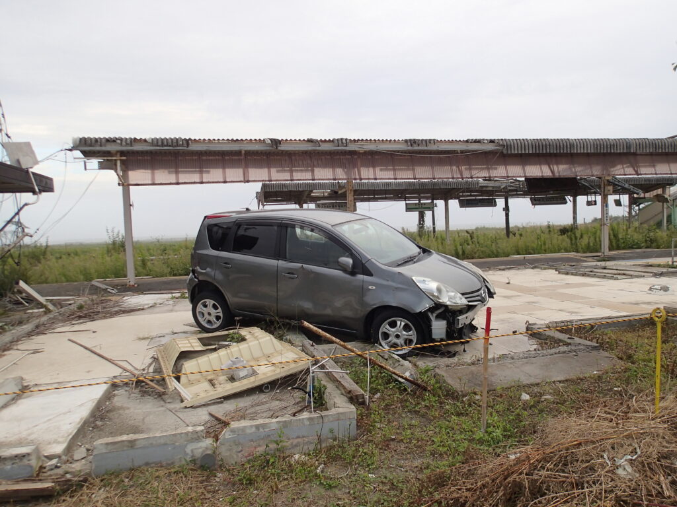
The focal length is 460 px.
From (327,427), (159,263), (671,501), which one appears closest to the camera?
(671,501)

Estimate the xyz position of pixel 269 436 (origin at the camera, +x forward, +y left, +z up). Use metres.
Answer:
(3.35, 0.51, -1.34)

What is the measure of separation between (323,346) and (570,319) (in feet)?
13.3

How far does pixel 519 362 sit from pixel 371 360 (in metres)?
1.66

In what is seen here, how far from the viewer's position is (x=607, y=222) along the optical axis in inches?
691

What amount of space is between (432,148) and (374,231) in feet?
29.1

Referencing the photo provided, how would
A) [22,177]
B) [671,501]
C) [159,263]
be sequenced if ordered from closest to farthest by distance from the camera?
[671,501]
[22,177]
[159,263]

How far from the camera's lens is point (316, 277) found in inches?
230

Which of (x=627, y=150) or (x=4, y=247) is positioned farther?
(x=627, y=150)

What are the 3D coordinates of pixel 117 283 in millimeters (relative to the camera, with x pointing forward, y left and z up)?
(14383, 6962, -947)

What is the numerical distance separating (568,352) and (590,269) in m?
9.04

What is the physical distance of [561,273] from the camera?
510 inches

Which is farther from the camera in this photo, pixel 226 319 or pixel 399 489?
pixel 226 319

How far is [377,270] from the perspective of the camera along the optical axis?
5527mm

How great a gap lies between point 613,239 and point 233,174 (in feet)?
54.6

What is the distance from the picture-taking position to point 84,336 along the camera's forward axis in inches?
289

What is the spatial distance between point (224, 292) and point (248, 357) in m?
1.68

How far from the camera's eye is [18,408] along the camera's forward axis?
13.6 feet

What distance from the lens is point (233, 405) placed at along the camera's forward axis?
4.14 metres

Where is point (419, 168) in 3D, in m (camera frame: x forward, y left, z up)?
(14.95, -2.65, 2.78)

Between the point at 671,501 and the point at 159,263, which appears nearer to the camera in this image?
the point at 671,501

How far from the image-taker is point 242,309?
645cm

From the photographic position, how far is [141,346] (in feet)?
21.2
